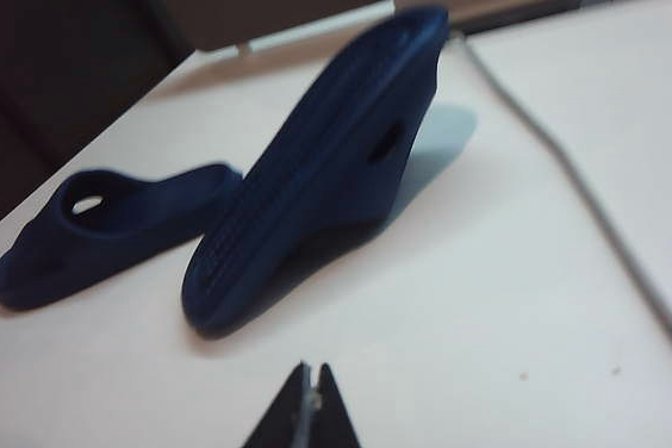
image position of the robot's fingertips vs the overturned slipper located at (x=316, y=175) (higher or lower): lower
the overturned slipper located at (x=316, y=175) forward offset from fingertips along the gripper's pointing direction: 22.6 centimeters
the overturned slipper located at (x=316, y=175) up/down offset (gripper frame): 10.7 centimeters down
